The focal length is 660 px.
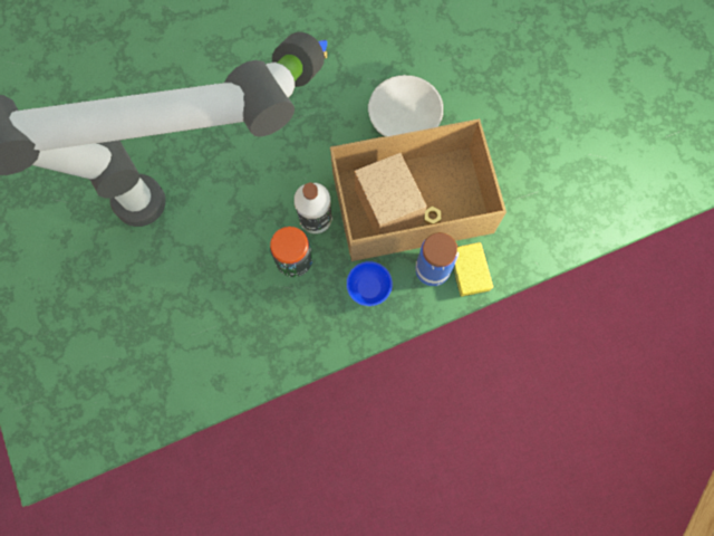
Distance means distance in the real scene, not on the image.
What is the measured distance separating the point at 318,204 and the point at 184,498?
1183mm

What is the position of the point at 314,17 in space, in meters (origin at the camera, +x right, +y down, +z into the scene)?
(-0.098, -0.572, 1.509)

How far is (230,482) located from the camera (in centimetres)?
200.0

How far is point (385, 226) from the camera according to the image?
1282mm

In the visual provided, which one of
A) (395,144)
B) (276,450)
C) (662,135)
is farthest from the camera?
(276,450)

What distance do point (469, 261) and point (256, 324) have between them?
44.1 cm

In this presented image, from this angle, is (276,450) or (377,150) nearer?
(377,150)

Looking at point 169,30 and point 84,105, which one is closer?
point 84,105

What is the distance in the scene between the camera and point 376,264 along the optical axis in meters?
1.312

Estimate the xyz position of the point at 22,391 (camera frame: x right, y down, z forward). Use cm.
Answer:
(-64.7, 23.9, 127.8)

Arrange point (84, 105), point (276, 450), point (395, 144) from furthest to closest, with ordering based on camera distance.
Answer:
point (276, 450), point (395, 144), point (84, 105)

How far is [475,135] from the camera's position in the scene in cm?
133.8

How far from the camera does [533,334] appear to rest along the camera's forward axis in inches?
83.46

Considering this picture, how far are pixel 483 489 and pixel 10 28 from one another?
175.4 centimetres

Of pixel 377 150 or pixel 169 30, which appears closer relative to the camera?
pixel 377 150

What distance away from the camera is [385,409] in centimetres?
205.8

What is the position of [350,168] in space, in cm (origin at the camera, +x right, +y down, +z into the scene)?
(-1.3, -21.0, 138.7)

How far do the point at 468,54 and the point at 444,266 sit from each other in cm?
55.7

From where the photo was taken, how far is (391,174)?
1.292m

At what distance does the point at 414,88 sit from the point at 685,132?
0.591m

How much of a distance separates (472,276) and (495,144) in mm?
311

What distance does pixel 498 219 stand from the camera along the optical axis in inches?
50.32

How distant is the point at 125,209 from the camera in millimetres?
1344
